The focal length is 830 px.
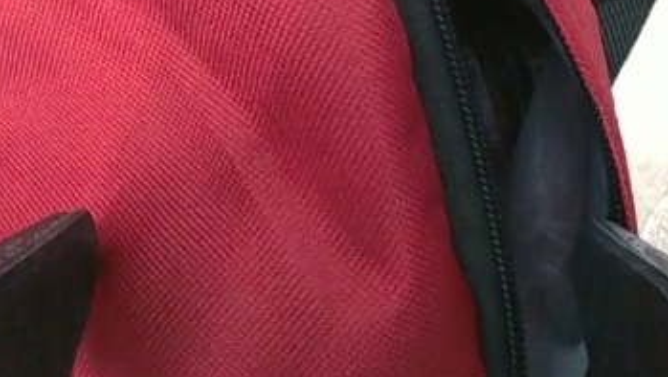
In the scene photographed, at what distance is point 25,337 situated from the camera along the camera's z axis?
0.120m

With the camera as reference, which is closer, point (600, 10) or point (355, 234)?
point (355, 234)

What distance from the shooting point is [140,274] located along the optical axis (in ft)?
0.529

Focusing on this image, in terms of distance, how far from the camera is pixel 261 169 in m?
0.146

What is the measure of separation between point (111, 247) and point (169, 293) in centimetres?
1.5

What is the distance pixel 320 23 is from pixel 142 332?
0.074 meters

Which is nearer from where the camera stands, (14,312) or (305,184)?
(14,312)

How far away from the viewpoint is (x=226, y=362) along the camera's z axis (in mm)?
160

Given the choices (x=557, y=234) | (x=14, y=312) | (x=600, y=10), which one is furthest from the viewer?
(x=600, y=10)

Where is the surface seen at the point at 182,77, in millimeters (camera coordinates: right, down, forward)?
(-27, -20, 148)

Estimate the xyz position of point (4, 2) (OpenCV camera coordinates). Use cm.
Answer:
(-6.4, -3.6, 16.1)

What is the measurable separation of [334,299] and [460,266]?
2.3 centimetres

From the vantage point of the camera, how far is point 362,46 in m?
0.126

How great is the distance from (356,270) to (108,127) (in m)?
0.056

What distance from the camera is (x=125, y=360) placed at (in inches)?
6.65

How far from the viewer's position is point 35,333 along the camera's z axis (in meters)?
0.124

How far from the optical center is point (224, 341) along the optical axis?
6.25 inches

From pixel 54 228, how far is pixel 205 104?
0.108ft

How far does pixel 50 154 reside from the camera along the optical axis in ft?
0.552

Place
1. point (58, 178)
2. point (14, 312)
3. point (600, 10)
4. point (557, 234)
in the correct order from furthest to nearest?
point (600, 10) → point (58, 178) → point (557, 234) → point (14, 312)

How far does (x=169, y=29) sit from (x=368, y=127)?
1.62 inches

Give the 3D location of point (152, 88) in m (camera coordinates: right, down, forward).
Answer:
(-0.033, -0.019, 0.152)
